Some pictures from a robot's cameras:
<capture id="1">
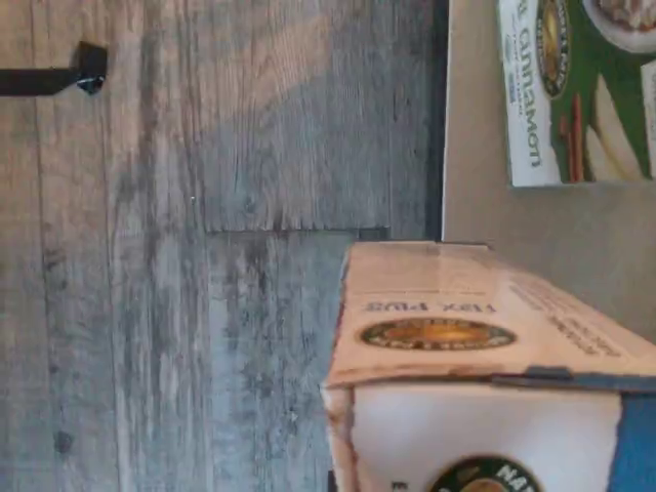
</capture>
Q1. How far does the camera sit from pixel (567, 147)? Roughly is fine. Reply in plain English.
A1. That's 27 centimeters.

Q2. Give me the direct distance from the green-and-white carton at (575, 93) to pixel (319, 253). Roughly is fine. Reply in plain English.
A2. They're about 23 centimeters apart.

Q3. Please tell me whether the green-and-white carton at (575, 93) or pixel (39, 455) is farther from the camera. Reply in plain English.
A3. Pixel (39, 455), I'd say.

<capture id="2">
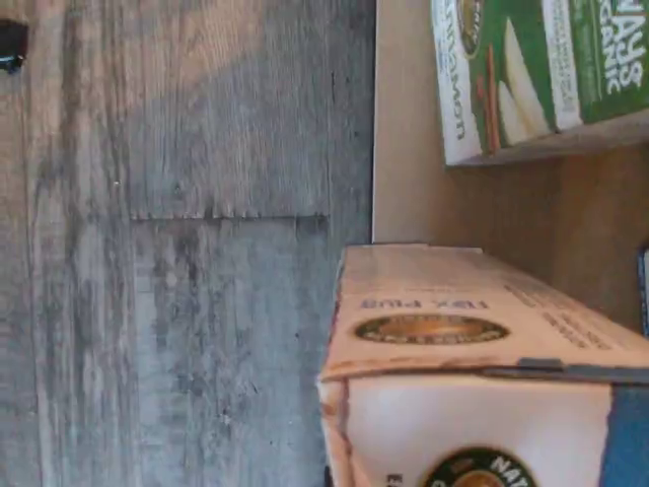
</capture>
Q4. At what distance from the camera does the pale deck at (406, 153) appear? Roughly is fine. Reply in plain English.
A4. The pale deck at (406, 153) sits about 33 centimeters away.

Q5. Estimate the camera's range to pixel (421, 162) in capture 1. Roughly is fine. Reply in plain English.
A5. Roughly 44 centimeters from the viewpoint.

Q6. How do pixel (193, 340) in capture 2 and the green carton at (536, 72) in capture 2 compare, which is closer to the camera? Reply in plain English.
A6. Should be the green carton at (536, 72) in capture 2.

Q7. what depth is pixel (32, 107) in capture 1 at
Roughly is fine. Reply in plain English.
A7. Approximately 44 centimeters.

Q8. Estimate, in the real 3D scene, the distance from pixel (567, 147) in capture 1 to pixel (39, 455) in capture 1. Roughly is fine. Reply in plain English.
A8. About 42 centimeters, straight-line.

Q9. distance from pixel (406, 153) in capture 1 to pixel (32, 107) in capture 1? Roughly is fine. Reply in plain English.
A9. Around 27 centimeters.

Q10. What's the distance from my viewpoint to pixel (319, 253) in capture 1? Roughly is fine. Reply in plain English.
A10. 44 centimeters or so.

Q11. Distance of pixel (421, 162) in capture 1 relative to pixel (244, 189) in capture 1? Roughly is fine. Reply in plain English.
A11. The distance is about 13 centimeters.

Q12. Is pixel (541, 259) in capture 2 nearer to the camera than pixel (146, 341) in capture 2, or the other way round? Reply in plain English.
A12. Looks like pixel (541, 259) in capture 2.

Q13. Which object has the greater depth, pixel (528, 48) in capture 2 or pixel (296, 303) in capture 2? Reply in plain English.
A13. The more distant is pixel (296, 303) in capture 2.

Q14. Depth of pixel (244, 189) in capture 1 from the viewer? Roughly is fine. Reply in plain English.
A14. Depth: 44 centimeters.

